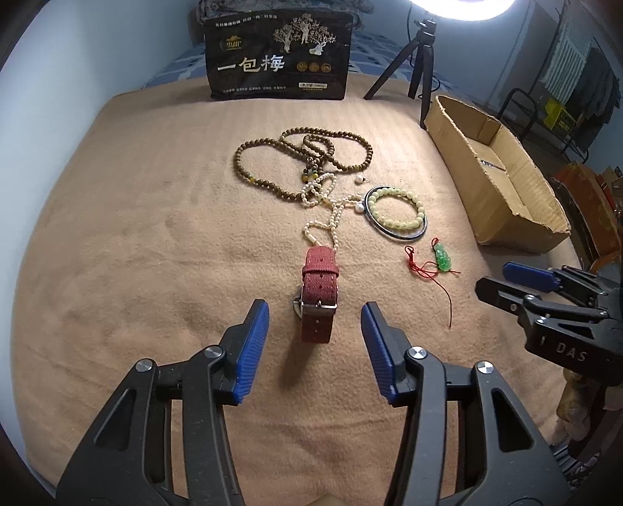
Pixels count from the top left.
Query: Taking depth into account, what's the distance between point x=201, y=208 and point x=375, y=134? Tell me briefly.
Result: approx 24.9 cm
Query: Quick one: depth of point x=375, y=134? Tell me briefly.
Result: 30.7 cm or so.
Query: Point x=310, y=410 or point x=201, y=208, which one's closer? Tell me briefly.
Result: point x=310, y=410
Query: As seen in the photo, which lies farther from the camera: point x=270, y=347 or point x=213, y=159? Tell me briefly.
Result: Point x=213, y=159.
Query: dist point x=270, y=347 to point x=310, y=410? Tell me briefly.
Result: Just about 5.6 cm.
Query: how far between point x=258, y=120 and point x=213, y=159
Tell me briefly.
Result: Straight line: 9.8 cm.
